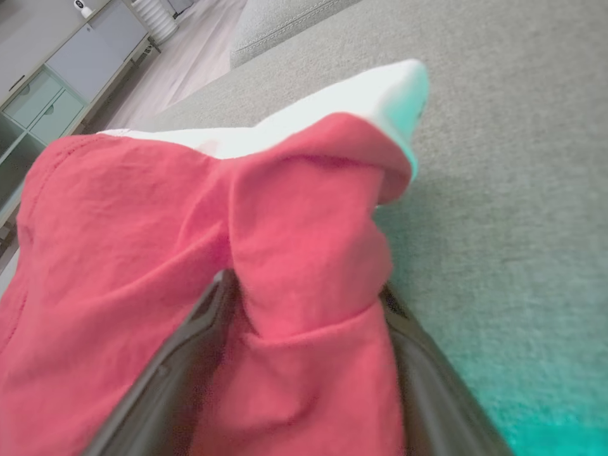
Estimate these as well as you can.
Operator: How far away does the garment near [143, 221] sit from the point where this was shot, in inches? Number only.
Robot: 4.5
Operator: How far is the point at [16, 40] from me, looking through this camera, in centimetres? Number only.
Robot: 202.9
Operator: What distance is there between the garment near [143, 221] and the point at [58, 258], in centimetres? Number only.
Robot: 3.1
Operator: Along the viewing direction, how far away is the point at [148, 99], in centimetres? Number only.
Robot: 202.2
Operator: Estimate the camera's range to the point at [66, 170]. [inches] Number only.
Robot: 4.7
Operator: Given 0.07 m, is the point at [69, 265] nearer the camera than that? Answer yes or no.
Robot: No
